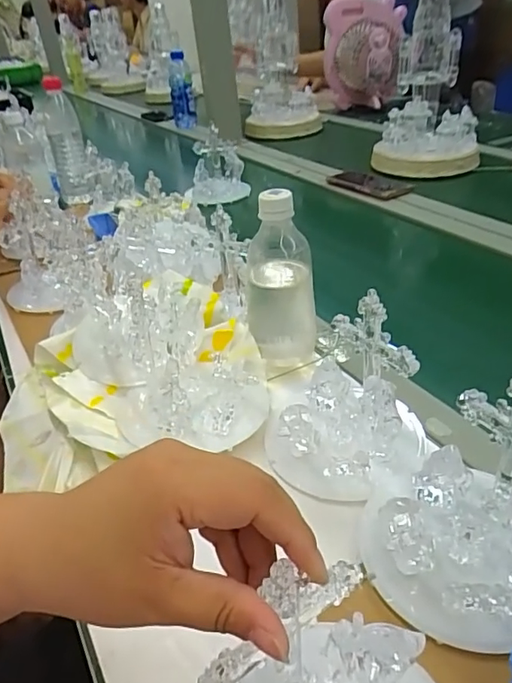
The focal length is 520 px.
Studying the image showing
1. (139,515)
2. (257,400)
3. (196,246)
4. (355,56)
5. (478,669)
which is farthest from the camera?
(355,56)

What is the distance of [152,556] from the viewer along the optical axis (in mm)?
198

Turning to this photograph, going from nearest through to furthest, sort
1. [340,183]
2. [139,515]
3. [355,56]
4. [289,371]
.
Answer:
[139,515] < [289,371] < [340,183] < [355,56]

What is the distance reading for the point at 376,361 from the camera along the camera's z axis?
0.388 metres

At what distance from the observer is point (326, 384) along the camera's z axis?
44.7 cm

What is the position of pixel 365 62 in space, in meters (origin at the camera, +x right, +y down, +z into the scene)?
(0.307, -0.781, 1.460)

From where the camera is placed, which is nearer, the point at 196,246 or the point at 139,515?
the point at 139,515

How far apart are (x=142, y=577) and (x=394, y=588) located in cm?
19.3

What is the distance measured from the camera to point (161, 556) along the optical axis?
0.653 ft

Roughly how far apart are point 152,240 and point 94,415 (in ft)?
0.712

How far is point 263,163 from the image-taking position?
1.238 m

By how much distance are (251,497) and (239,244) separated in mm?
422

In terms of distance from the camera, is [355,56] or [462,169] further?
[355,56]

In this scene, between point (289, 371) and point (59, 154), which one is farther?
point (59, 154)

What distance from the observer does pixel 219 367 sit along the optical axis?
0.490 metres

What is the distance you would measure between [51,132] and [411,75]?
72.3 centimetres

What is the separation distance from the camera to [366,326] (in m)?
0.403

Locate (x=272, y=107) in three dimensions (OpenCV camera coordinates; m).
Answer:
(0.044, -0.643, 1.434)

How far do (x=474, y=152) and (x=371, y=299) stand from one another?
2.794 ft

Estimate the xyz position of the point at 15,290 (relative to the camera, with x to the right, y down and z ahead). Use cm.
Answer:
(-32.2, -6.8, 69.8)

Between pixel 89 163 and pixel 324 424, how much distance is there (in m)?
0.756

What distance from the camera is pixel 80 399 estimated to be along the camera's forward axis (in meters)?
0.476

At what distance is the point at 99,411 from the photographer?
0.466 m
